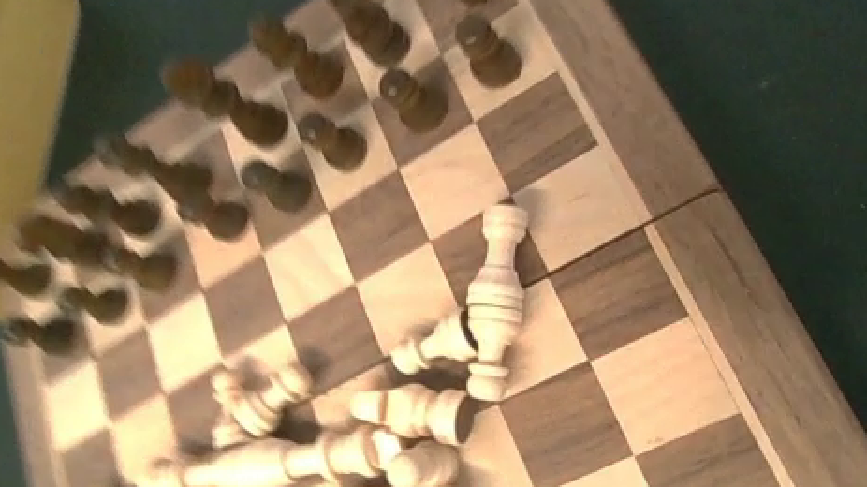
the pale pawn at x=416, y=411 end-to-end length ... 3.9 cm
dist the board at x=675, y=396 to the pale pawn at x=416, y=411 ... 7.4 cm
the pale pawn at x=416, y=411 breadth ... 1.6 cm
